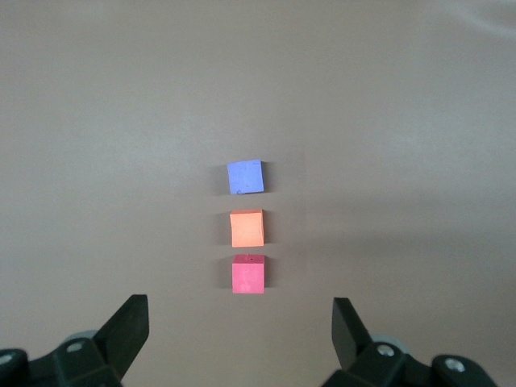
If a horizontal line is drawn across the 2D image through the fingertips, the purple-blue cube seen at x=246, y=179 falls above it.
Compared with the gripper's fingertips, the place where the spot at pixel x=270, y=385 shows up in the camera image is lower.
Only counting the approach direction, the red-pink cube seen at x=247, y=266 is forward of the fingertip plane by 42.0 centimeters.
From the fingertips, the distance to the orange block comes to 42.4 centimeters.
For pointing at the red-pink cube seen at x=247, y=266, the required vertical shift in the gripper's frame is down.
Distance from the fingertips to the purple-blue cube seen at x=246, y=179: 42.4 centimeters.
